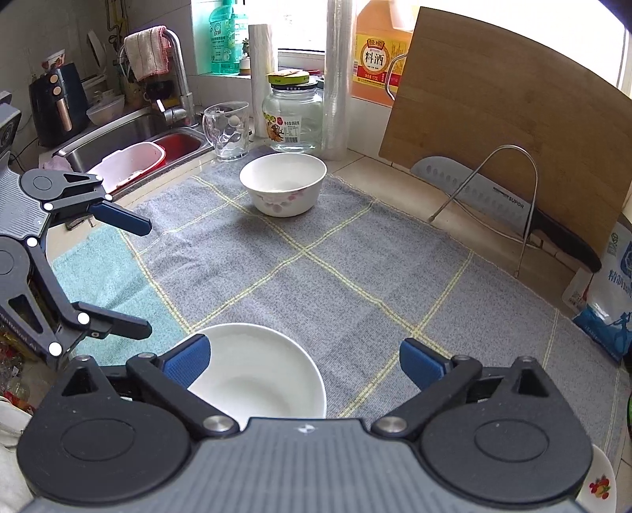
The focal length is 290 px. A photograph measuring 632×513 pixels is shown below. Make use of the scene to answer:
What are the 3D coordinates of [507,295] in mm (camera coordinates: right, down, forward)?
(244, 32, 294)

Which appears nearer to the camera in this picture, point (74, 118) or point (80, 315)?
point (80, 315)

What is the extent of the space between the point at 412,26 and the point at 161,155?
0.548 m

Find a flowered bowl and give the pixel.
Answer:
(282,184)

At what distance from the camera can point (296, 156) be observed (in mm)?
398

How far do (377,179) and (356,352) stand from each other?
0.309 meters

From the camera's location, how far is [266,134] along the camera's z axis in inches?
22.16

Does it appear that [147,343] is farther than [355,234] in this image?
No

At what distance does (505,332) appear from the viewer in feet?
0.857

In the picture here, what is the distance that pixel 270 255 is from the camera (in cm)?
33.1

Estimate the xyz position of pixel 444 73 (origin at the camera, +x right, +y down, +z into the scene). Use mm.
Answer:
(183, -257, 293)

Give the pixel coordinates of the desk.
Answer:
[367,173]

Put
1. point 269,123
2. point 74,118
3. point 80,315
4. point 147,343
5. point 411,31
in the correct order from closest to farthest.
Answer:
1. point 80,315
2. point 147,343
3. point 411,31
4. point 269,123
5. point 74,118

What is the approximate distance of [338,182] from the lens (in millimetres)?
432

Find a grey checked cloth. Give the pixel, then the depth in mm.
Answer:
(356, 283), 309 mm

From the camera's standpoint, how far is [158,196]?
0.414 m

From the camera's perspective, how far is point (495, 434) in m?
0.043

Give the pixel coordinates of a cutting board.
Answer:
(502,130)

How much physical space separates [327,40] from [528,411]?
49.2cm

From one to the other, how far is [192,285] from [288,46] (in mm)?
707

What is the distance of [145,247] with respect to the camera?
341mm
